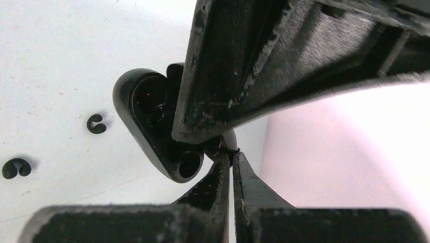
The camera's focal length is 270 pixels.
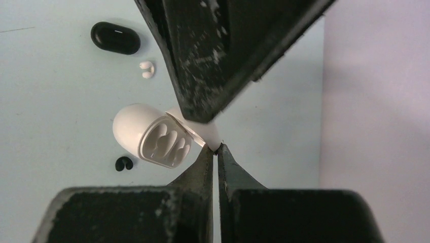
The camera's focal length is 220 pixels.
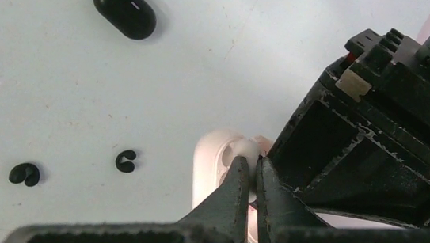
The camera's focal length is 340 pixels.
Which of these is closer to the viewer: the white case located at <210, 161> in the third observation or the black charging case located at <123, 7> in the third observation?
The white case.
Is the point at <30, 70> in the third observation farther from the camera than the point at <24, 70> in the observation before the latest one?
Yes.
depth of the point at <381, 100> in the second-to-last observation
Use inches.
Roughly 19.9 inches.
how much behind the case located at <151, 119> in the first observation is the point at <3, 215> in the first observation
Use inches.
Roughly 8.4 inches.
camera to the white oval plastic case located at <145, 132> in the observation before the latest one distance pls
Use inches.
Roughly 3.9 inches.
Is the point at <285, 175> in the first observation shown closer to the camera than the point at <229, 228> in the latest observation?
No.
